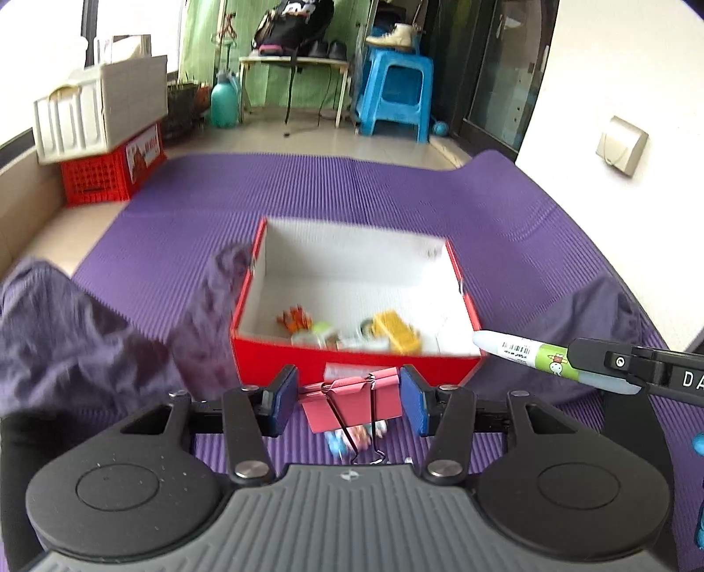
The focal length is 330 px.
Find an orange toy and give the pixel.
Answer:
(296, 319)

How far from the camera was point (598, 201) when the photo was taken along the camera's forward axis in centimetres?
57.0

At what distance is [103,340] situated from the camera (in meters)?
0.292

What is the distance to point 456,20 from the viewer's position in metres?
1.265

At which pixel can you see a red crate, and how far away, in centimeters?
(110,170), 65.8 centimeters

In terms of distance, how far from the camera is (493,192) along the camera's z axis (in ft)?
3.019

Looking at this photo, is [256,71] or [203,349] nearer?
[203,349]

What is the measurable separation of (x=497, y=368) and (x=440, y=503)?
420mm

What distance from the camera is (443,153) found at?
133.9 cm

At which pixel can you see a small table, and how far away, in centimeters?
[317,60], 117.7 centimeters

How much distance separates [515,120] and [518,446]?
1.708 metres

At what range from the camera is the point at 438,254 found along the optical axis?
50.3 centimetres

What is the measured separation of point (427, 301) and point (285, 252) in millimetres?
244

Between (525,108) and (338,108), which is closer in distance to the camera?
(525,108)

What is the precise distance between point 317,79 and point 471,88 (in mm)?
790

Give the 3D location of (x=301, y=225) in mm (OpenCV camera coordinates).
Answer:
(-67, -96, 463)

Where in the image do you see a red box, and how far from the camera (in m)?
[352, 361], 0.335 m

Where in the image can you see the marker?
(524, 350)

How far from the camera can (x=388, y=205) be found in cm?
82.9

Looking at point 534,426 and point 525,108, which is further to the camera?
point 525,108

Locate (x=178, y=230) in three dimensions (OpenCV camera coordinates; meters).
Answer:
(-0.361, -0.129, 0.623)

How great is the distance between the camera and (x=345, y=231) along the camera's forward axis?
474 mm

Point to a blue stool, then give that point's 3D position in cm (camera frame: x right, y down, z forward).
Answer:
(396,95), at (23.1, -94.3, 136.7)
